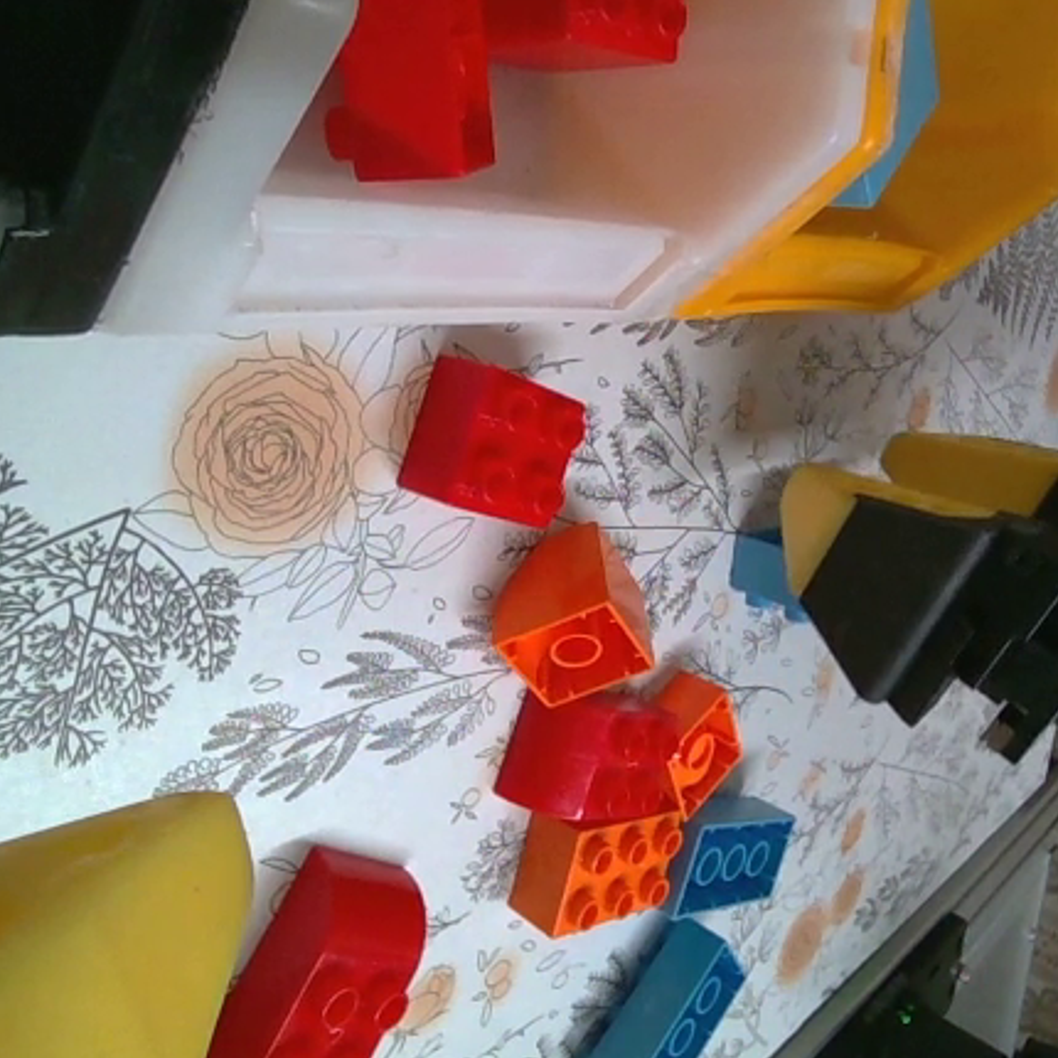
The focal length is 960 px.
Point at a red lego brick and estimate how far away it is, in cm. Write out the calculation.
Pixel: (318, 995)
Endpoints: (258, 942), (397, 1021)
Size in pixels = √((397 − 258)² + (1021 − 942)²) = 160 px
True size ≈ 3.7 cm
Depth = focal length × true size ÷ size in pixels = 960 × 3.7 ÷ 160 = 22.2 cm
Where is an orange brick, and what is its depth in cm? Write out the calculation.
Pixel: (586, 877)
Endpoints: (595, 826), (597, 922)
Size in pixels = √((597 − 595)² + (922 − 826)²) = 96 px
True size ≈ 2.8 cm
Depth = focal length × true size ÷ size in pixels = 960 × 2.8 ÷ 96 = 28.0 cm
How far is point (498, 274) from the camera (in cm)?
17.3
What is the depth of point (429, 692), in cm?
23.5
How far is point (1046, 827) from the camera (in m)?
0.739
